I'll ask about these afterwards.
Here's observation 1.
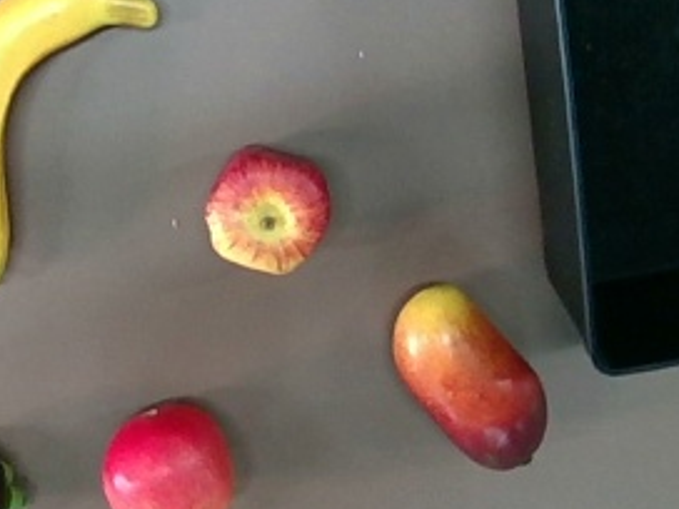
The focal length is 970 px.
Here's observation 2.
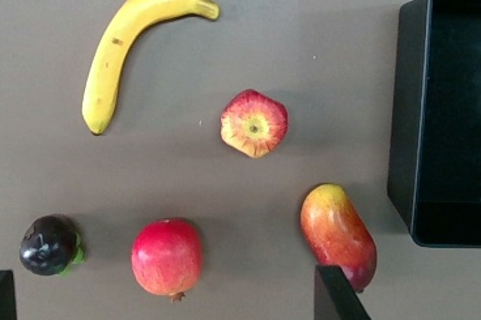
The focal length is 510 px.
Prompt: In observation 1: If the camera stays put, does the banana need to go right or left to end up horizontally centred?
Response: Right.

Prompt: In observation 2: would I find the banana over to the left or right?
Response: Left.

